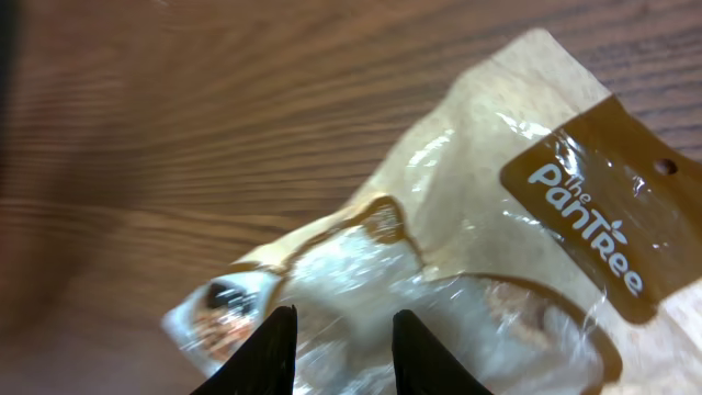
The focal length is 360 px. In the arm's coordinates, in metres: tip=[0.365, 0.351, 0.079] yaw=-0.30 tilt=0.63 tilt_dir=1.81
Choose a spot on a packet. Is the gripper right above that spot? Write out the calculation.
Packet: pixel (518, 228)
Where the gripper would land: (406, 285)
Error right in the image ≈ 0.049 m
Error up in the image ≈ 0.027 m
Image right, in the arm's axes = (cos(yaw), sin(yaw)) = (cos(-0.30), sin(-0.30)) = (0.955, -0.296)
Image up, in the arm's axes = (-sin(yaw), cos(yaw)) = (0.296, 0.955)
Move = error right · image right + error up · image up = 0.049 · (0.955, -0.296) + 0.027 · (0.296, 0.955) = (0.055, 0.011) m
Target = tip + move = (0.365, 0.351) + (0.055, 0.011) = (0.420, 0.362) m
Length of the move = √(0.055² + 0.011²) = 0.056 m
Lined up (within 0.02 m)? 0.056 ≥ 0.02, so no
